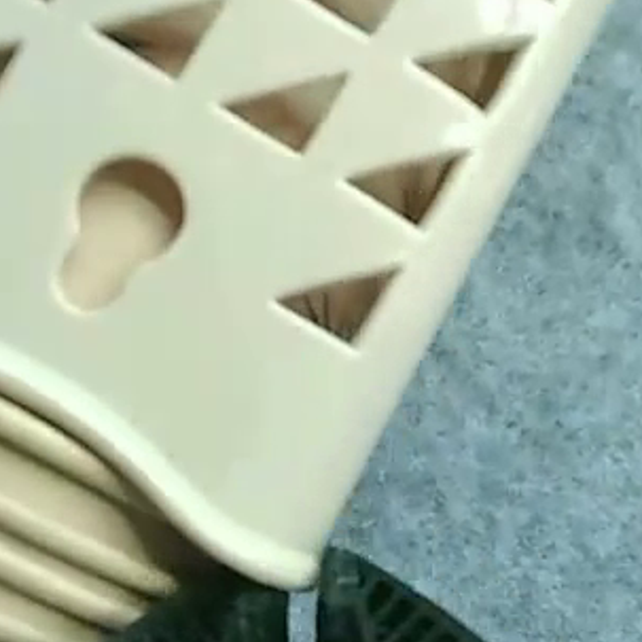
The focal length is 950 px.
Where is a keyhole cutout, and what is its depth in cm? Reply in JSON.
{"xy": [130, 208], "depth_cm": 11.8}
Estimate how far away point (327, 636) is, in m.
0.114
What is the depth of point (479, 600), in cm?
20.2
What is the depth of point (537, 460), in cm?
20.3
